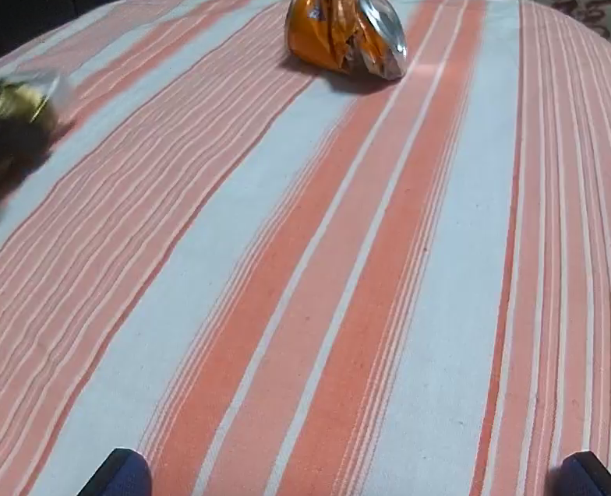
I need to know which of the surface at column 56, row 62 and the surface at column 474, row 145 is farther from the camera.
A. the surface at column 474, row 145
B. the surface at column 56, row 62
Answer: B.
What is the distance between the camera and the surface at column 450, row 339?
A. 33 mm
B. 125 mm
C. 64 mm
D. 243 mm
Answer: B.
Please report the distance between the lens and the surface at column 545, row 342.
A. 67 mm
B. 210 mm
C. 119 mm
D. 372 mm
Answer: C.
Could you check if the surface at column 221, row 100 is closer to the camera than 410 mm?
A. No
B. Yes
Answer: B.
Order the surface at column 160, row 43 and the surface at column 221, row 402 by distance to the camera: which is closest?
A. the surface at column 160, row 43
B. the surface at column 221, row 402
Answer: B.
